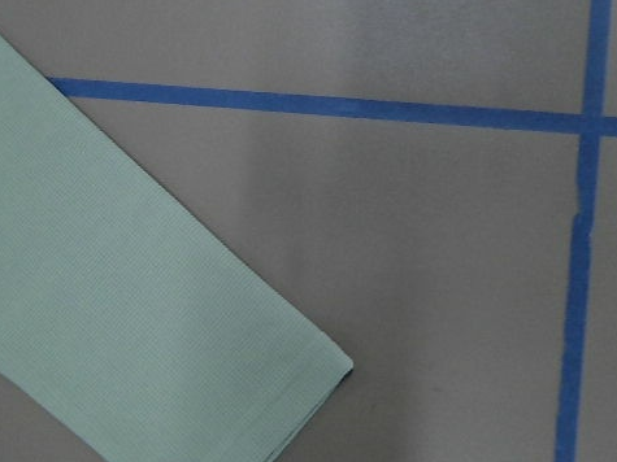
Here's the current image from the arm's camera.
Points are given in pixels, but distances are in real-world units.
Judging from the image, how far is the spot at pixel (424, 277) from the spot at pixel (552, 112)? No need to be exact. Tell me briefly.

About 10 cm apart.

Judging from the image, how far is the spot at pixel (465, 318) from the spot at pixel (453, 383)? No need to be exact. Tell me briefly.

About 3 cm apart.

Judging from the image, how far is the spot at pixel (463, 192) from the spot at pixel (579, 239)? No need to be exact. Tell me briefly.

About 6 cm apart.

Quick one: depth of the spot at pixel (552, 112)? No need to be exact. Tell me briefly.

Estimated at 30 cm.

